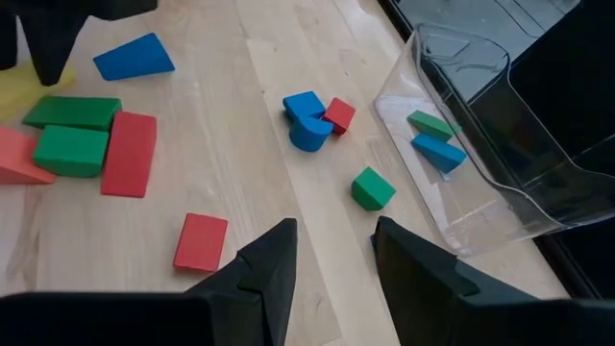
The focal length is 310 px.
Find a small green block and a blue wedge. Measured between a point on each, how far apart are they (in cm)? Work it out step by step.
Small green block: at (373, 187), depth ≈ 30.6 cm
Blue wedge: at (135, 56), depth ≈ 29.1 cm
Gap in the image plane ≈ 25.8 cm
Depth gap = 30.6 - 29.1 = 1.5 cm
Total distance = √(gap in the image plane² + depth gap²) = √(25.8² + 1.5²) = 25.8 cm
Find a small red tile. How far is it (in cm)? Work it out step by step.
Location: (201, 239)
Opposite edges: (194, 270), (207, 215)
Size in pixels = √((207 - 194)² + (270 - 215)²) = 57 px
True size ≈ 4.0 cm
Depth = focal length × true size / size in pixels = 310 × 4.0 / 57 = 21.8 cm
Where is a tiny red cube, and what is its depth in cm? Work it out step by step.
Location: (338, 114)
Opposite edges: (326, 108), (350, 124)
Size in pixels = √((350 - 326)² + (124 - 108)²) = 29 px
True size ≈ 3.2 cm
Depth = focal length × true size / size in pixels = 310 × 3.2 / 29 = 34.2 cm
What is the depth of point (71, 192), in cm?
22.2
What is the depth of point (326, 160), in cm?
33.1
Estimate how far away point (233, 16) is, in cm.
40.4
